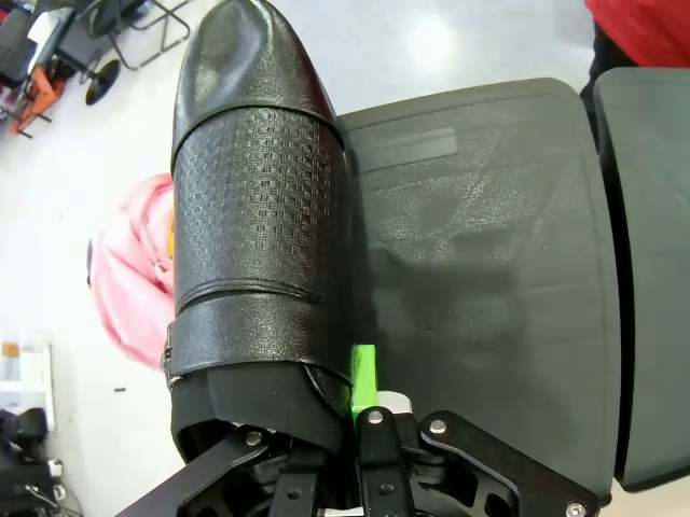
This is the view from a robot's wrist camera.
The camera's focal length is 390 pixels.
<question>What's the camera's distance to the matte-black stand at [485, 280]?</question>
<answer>19.2 cm</answer>
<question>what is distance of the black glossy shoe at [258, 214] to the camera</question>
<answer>11.8 cm</answer>
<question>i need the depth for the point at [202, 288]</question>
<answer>11.3 cm</answer>
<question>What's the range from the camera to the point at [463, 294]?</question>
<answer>19.6 cm</answer>
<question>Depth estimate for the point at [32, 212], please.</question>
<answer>209.1 cm</answer>
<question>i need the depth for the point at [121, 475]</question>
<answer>145.1 cm</answer>
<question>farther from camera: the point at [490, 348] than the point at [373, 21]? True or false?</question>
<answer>false</answer>
